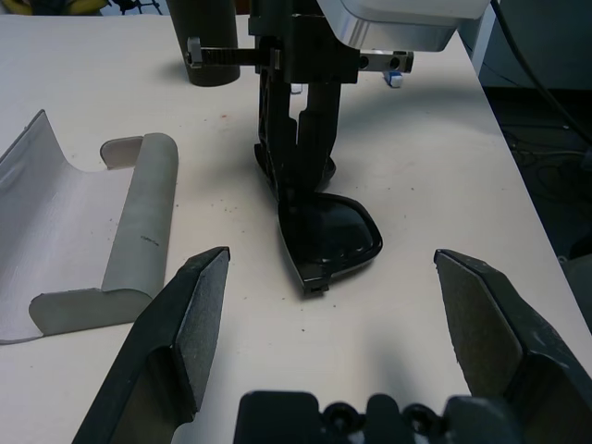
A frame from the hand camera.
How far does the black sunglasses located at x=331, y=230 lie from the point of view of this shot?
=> ~19.6 cm
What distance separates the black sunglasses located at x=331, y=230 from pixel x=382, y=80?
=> ~26.0 cm
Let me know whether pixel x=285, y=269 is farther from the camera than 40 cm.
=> no
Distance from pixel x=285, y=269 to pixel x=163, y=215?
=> ~7.9 cm
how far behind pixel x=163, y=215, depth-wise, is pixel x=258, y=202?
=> ~3.2 cm
